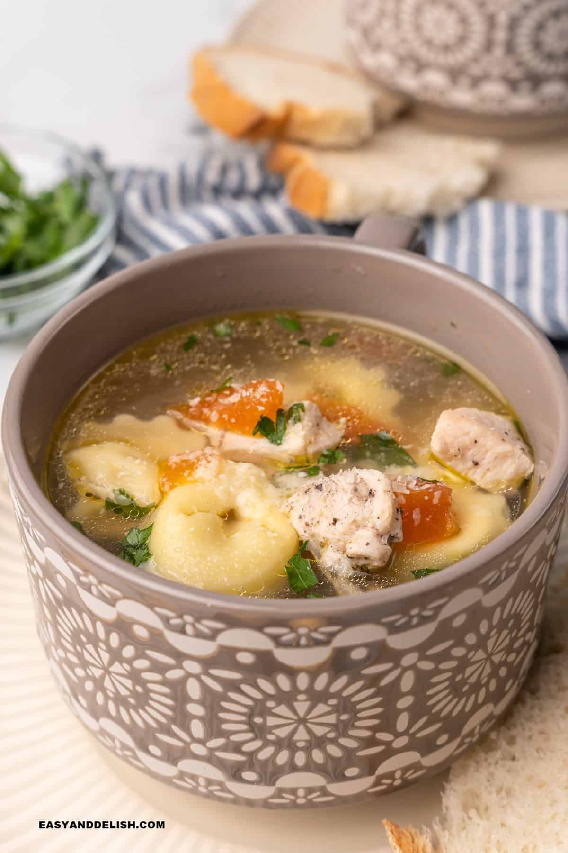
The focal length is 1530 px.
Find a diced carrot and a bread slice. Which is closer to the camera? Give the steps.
Diced carrot: at (236, 406), depth ≈ 33.4 cm
Bread slice: at (386, 174), depth ≈ 50.7 cm
Depths: 33.4 < 50.7
Answer: diced carrot
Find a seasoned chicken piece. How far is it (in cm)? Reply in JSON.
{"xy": [261, 448], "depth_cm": 32.6}
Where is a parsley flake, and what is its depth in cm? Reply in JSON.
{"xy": [300, 571], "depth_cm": 29.6}
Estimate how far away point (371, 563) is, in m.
0.30
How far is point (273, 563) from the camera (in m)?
0.29
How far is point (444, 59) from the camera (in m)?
0.51
